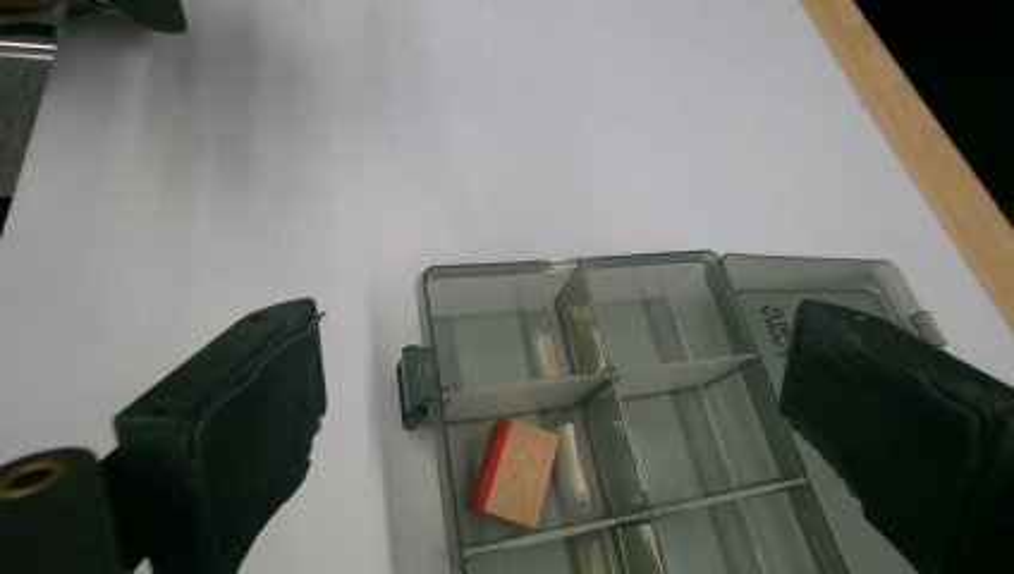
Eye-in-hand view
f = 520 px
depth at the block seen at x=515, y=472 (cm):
19.2
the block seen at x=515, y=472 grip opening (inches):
1.0
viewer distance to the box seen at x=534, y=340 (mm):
235
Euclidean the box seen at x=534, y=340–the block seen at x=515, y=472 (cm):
6.3
